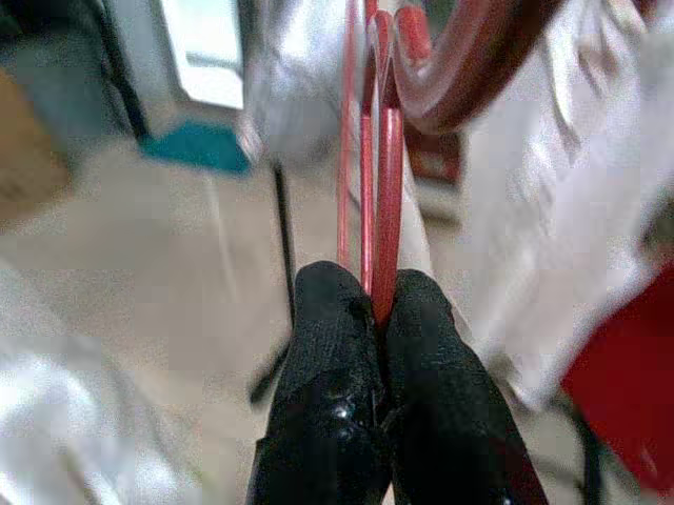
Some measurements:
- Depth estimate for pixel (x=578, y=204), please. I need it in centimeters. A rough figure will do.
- 47 cm, roughly.
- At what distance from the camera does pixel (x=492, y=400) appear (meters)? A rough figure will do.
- 0.06 m.
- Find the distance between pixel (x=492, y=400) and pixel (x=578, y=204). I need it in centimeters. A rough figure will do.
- Roughly 48 cm.
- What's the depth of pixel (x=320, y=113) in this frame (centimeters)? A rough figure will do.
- Its depth is about 50 cm.
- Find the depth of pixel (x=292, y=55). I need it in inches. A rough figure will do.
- About 17 in from the camera.
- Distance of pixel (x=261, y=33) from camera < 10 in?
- nope
